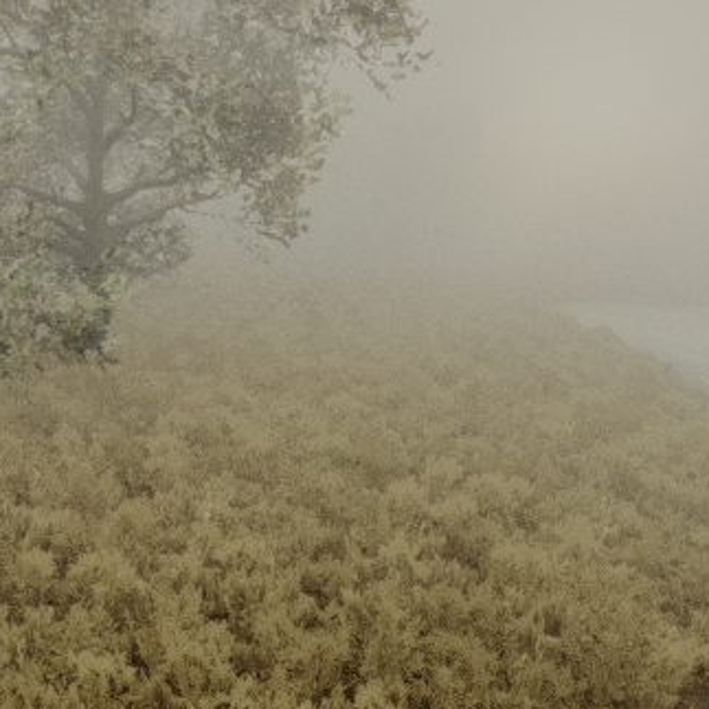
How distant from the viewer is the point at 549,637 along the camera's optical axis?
21.3ft

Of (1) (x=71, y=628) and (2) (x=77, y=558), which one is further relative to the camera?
(2) (x=77, y=558)

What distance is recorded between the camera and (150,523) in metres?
7.42

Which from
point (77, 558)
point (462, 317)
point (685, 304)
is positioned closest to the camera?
point (77, 558)

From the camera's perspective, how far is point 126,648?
580cm

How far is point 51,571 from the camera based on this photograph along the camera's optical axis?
6396mm

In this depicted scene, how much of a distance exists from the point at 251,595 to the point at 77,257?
888 cm

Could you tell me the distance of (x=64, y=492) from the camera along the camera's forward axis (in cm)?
790

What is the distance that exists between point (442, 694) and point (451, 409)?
870 centimetres

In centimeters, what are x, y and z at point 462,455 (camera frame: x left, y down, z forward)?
(-158, 150, 1068)

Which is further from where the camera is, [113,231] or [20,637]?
[113,231]

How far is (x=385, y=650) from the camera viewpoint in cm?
597

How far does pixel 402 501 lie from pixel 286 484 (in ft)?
5.23

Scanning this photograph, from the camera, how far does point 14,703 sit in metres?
4.81

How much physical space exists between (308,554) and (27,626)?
2874 millimetres

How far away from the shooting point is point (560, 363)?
63.2ft

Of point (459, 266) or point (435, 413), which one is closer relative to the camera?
point (435, 413)

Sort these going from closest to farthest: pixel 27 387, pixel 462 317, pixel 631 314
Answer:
1. pixel 27 387
2. pixel 462 317
3. pixel 631 314

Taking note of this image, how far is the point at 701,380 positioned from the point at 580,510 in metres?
13.9

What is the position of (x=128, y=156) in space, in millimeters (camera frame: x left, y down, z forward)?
(7247, -6315, 21845)

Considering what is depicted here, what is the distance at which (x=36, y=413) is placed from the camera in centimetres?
1113
